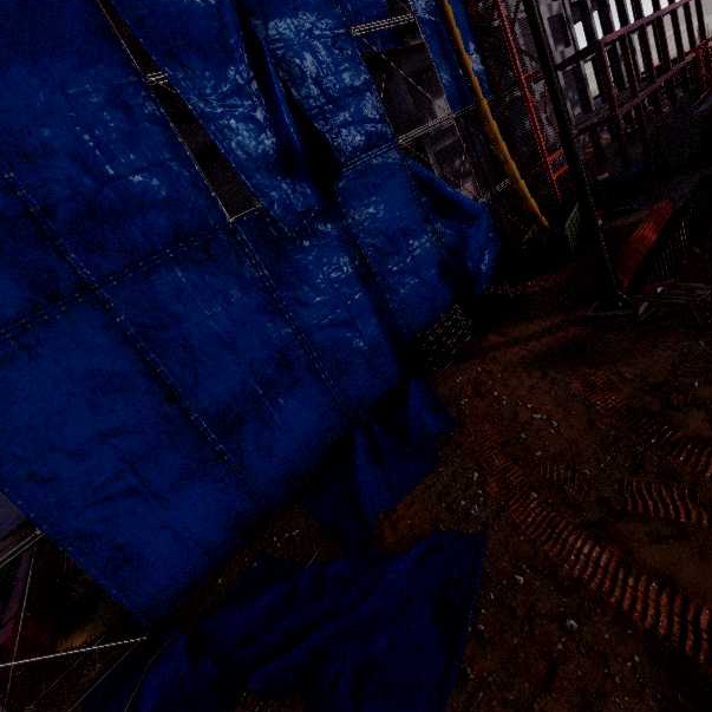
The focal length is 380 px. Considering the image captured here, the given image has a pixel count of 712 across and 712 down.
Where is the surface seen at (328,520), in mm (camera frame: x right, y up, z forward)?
(-744, -4428, 10275)

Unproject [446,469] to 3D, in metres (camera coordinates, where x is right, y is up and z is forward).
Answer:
(2.34, -2.92, 9.87)

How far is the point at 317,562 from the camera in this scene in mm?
9154

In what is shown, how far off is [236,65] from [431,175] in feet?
26.6

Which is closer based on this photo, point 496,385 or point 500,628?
point 500,628

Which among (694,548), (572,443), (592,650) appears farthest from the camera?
(572,443)

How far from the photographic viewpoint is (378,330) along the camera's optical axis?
1426cm

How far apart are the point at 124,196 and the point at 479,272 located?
14.3 m

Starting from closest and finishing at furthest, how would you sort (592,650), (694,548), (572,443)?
1. (592,650)
2. (694,548)
3. (572,443)

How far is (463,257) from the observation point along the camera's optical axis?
17182 mm

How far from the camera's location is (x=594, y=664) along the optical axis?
216 inches

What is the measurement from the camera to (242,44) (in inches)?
434

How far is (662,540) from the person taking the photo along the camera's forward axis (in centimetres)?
630

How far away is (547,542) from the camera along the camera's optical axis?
704 cm

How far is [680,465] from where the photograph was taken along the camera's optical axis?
7101 millimetres

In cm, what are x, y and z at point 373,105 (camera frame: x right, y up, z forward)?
(66, 945, 1412)

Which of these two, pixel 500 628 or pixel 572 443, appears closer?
pixel 500 628

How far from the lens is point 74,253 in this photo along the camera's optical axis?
878 centimetres

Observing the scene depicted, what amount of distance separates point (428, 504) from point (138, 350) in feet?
26.9

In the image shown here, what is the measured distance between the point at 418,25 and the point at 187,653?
2249 centimetres

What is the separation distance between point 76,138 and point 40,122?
67 cm

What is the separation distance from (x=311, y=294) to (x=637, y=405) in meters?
9.33

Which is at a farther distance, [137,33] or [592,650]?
[137,33]
